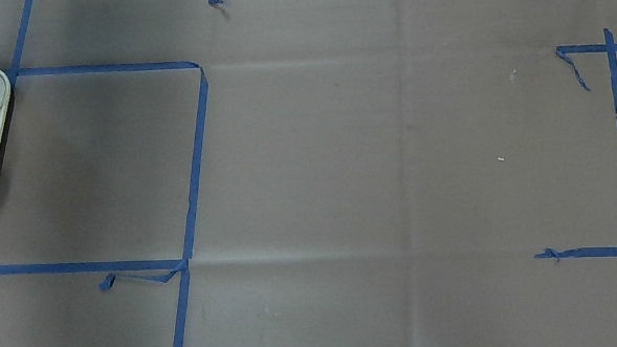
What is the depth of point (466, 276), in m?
0.774
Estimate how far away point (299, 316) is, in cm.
76.7
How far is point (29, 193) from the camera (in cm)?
83.8
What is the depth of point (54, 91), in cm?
89.5
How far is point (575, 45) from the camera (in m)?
0.875
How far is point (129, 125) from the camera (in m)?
0.869
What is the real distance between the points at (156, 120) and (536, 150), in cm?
44.8
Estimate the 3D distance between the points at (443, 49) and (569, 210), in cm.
23.6
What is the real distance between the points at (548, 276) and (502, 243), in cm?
5.7
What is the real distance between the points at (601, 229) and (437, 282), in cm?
18.7
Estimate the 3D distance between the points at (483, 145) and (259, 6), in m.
0.331
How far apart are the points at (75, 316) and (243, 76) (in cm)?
31.7
